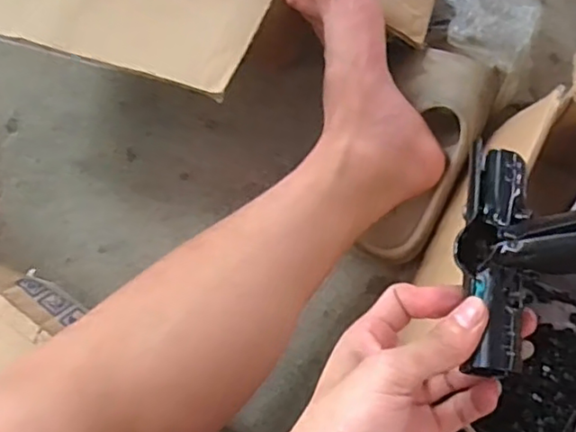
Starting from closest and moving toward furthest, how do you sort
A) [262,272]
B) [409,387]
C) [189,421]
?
[409,387] < [189,421] < [262,272]

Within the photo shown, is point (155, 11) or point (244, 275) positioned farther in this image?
point (155, 11)

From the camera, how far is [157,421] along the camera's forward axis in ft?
1.253

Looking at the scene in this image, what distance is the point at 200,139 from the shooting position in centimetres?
64.3

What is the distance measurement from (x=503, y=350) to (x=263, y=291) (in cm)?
18.2

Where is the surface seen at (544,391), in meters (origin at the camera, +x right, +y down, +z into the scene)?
(0.221, 0.152, 0.509)

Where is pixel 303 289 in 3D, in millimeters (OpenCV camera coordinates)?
(13, 55, 464)

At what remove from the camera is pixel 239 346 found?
0.417 m

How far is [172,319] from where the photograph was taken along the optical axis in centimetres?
40.6

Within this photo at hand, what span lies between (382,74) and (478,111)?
0.110m

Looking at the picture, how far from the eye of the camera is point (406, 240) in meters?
0.564

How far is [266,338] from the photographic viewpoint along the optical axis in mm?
432

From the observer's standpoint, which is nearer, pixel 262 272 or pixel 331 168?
pixel 262 272

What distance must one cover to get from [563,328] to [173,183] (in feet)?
1.314

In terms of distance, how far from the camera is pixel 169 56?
0.490 m

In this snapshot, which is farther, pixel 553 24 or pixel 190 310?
pixel 553 24

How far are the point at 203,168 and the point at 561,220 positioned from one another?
406 millimetres

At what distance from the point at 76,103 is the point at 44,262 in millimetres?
173

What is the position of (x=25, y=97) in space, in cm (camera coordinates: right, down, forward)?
(-27.1, -12.3, 67.4)

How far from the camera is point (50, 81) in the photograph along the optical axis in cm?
67.4

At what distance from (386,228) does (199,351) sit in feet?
0.757

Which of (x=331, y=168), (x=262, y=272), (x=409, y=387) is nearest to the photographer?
(x=409, y=387)

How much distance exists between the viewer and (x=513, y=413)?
500 mm
